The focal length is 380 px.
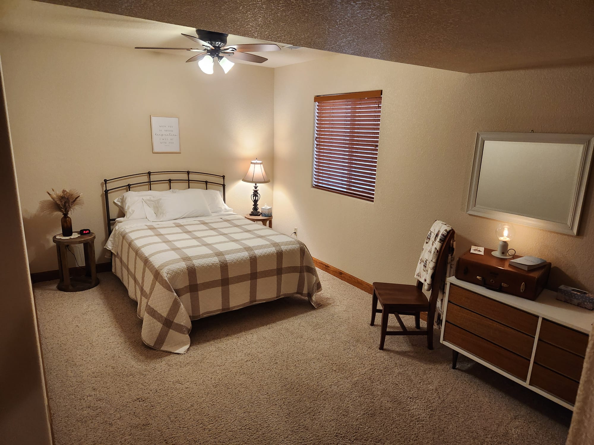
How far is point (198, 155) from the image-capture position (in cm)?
487

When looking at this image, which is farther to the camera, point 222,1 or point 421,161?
point 421,161

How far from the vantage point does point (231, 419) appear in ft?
7.27

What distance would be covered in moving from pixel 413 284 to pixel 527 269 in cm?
127

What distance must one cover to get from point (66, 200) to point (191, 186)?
1485mm

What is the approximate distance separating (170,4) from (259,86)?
386cm

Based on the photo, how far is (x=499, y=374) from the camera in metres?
2.73

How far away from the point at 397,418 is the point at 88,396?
1911 mm

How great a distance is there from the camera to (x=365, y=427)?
7.18 feet

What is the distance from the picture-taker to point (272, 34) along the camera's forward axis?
1887 millimetres

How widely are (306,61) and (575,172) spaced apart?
3.21 metres

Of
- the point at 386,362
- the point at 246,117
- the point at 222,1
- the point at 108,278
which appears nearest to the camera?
the point at 222,1

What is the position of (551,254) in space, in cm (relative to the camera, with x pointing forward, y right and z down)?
(251, 169, 22)

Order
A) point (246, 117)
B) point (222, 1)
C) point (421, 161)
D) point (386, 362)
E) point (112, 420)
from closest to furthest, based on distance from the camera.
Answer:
1. point (222, 1)
2. point (112, 420)
3. point (386, 362)
4. point (421, 161)
5. point (246, 117)

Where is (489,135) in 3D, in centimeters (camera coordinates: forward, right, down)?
(274, 140, -63)

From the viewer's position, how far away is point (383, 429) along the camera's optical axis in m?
2.18

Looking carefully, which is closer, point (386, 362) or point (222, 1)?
point (222, 1)

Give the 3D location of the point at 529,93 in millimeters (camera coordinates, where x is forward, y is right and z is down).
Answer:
(2518, 1553, -865)

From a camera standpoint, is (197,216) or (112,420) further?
(197,216)

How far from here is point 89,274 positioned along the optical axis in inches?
167

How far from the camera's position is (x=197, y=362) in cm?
274

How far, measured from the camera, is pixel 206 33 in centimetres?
318

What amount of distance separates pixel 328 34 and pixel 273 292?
7.59 ft
